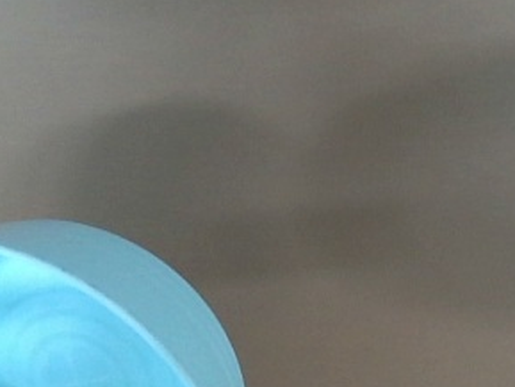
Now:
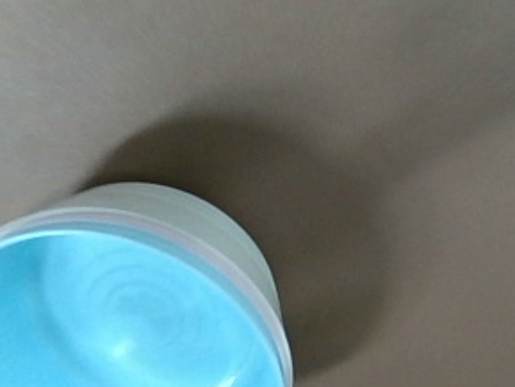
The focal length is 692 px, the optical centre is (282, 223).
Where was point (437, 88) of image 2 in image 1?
out of view
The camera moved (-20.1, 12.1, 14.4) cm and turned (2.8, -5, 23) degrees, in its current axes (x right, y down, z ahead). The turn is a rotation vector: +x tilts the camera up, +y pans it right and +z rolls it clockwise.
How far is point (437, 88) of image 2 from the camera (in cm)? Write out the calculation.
In image 1: out of view, so can't triangulate
Depth ≈ 23.4 cm
